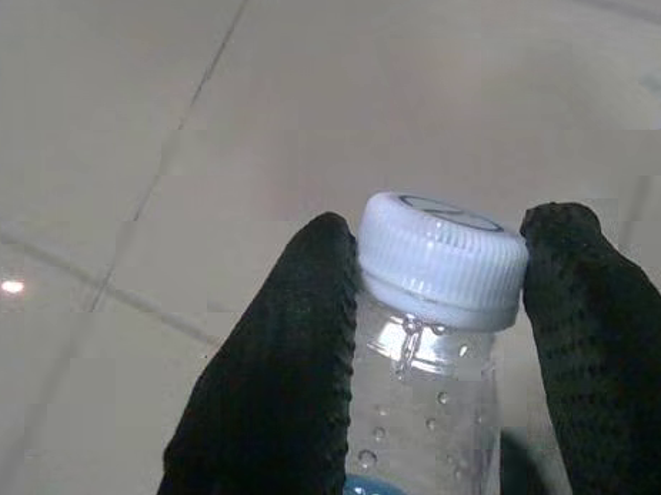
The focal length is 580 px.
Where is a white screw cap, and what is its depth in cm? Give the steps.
Position in the image: (439, 263)
Endpoints: (358, 243), (522, 284)
Apparent size = sqrt((522 - 358)^2 + (284 - 243)^2) = 169 px
Actual size: about 2.8 cm
Depth = focal length * actual size / apparent size = 580 * 2.8 / 169 = 9.6 cm
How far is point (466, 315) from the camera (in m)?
0.09
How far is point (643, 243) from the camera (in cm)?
60.4
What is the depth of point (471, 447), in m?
0.10
